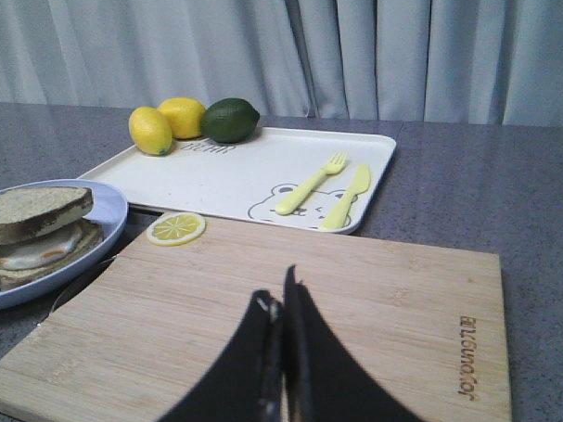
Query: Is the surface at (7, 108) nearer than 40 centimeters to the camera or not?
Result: No.
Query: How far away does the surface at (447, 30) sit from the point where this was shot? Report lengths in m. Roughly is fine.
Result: Roughly 0.64 meters.
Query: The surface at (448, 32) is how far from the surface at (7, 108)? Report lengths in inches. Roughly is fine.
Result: About 34 inches apart.
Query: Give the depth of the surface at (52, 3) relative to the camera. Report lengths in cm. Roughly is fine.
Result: It's 85 centimeters away.
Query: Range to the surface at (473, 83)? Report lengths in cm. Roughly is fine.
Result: 68 centimeters.
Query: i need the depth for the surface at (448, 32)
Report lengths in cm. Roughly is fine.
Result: Estimated at 64 centimeters.
